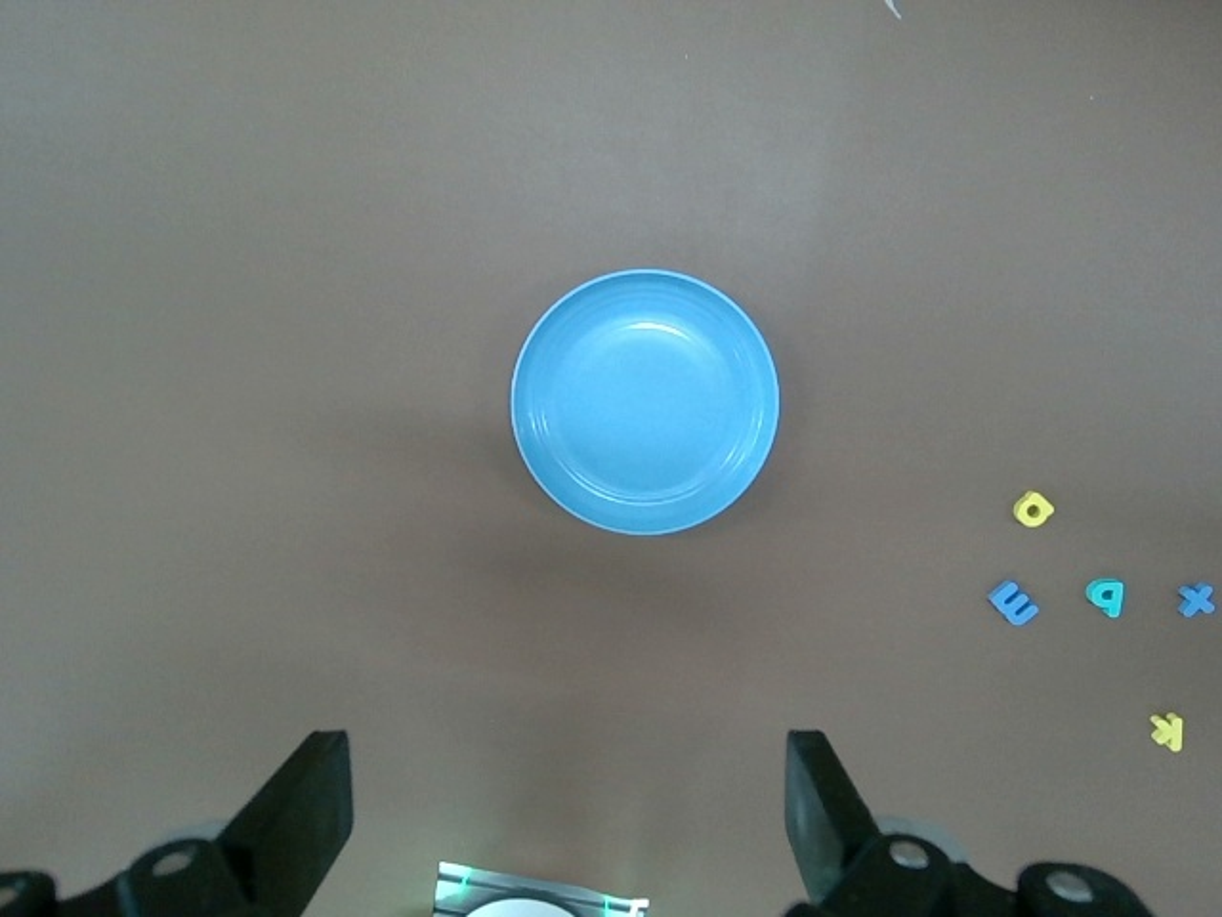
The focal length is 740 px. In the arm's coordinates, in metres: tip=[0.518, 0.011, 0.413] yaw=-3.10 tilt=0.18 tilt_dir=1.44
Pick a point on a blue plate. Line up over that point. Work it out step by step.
Blue plate: at (648, 402)
Going straight down, the gripper lands at: (618, 404)
Gap right in the picture: about 0.022 m
Gap up in the picture: about 0.001 m
Picture right, in the arm's axes = (cos(yaw), sin(yaw)) = (cos(-3.10), sin(-3.10)) = (-0.999, -0.042)
Picture up, in the arm's axes = (-sin(yaw), cos(yaw)) = (0.042, -0.999)
Move = gap right * picture right + gap up * picture up = 0.022 * (-0.999, -0.042) + 0.001 * (0.042, -0.999) = (-0.022, -0.002) m
New position = tip + move = (0.518, 0.011) + (-0.022, -0.002) = (0.496, 0.009) m
Distance to move = sqrt((-0.022)^2 + (-0.002)^2) = 0.022 m
Lined up before moving (within 0.02 m)? 0.022 >= 0.02, so no
